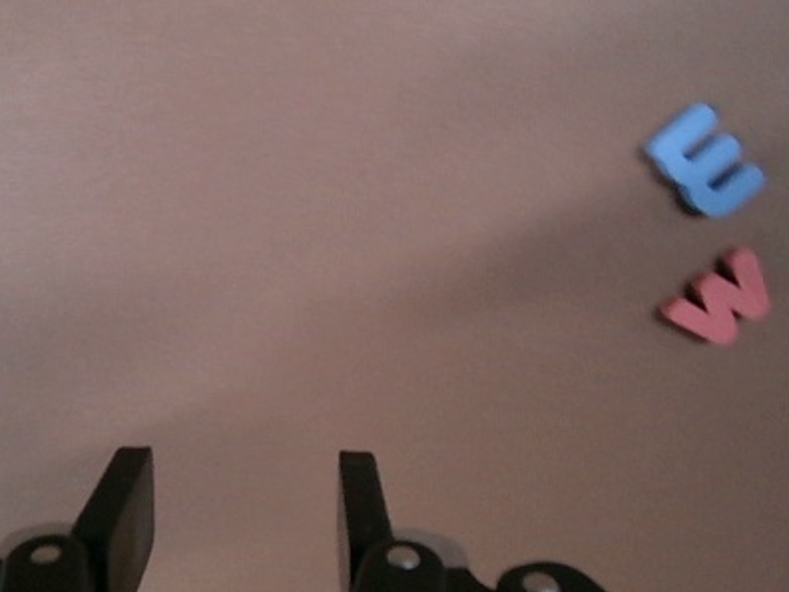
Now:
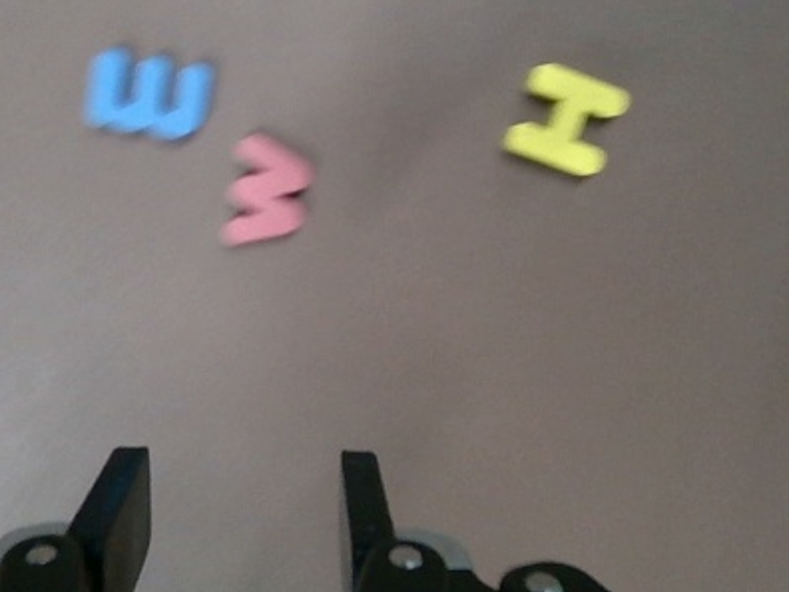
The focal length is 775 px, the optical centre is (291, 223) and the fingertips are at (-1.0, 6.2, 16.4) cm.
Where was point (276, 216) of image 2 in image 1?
[713, 321]
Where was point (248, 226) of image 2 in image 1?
[688, 313]
